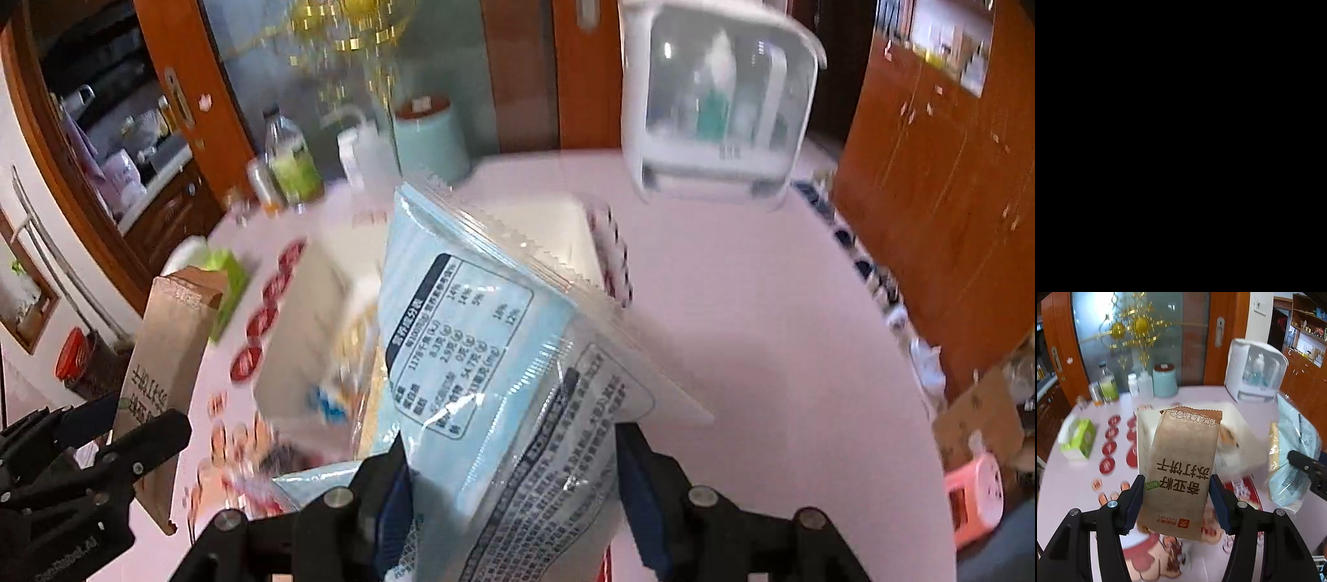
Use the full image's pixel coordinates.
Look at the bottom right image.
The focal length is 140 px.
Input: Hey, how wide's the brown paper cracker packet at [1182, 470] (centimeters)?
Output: 5.3 cm
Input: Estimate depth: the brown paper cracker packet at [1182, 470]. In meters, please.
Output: 0.110 m
